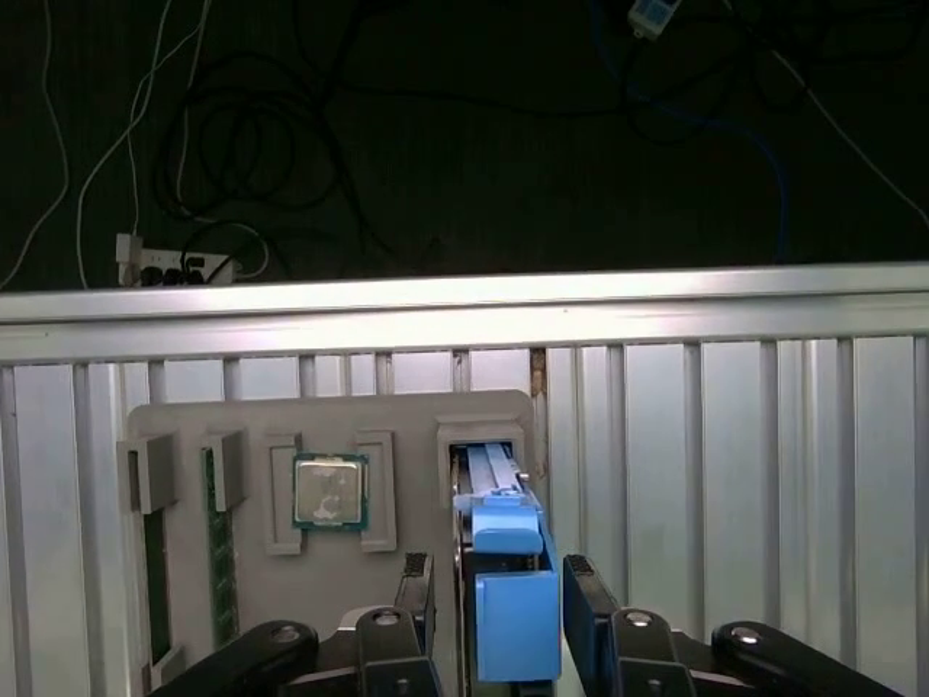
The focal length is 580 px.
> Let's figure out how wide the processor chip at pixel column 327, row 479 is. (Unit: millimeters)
33
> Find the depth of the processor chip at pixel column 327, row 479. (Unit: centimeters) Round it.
28
